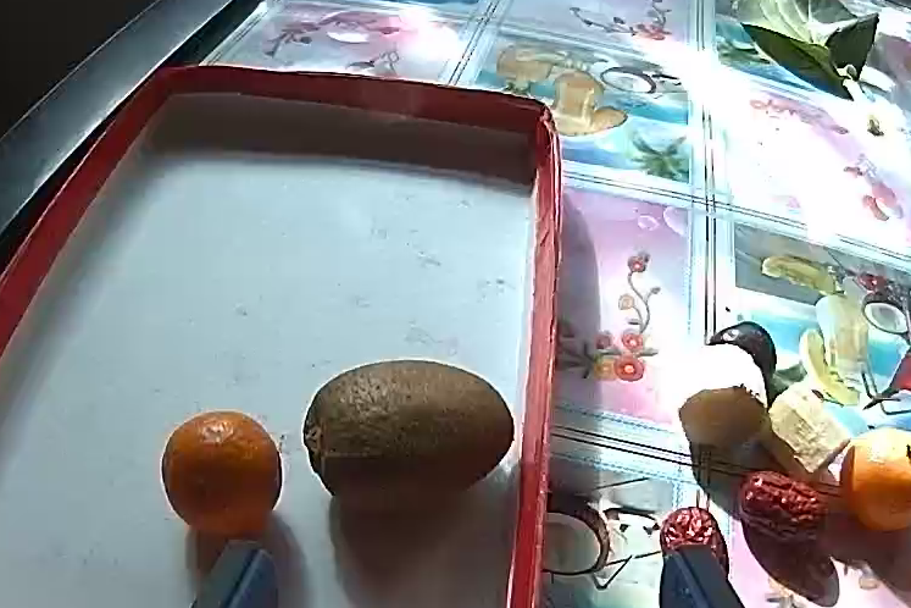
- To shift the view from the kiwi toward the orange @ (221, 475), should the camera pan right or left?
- left
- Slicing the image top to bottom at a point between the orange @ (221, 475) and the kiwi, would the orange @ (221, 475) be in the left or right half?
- left
